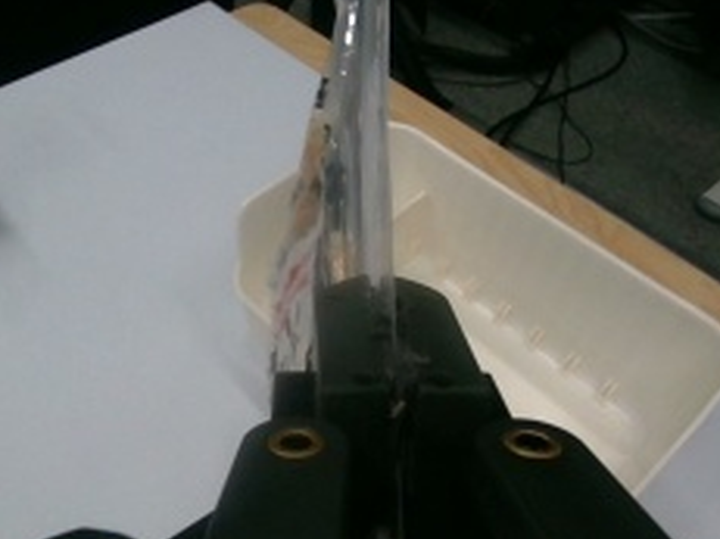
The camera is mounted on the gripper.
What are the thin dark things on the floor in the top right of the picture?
They look like loose black cables.

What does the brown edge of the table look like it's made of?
Light-coloured wood.

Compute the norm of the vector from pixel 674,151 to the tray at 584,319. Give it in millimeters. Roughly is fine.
1358

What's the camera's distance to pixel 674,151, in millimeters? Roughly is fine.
1578

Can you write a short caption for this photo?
A black robotic gripper holds a clear plastic package above a cream-coloured bin on a table.

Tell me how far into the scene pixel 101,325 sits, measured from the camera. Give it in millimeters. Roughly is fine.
417

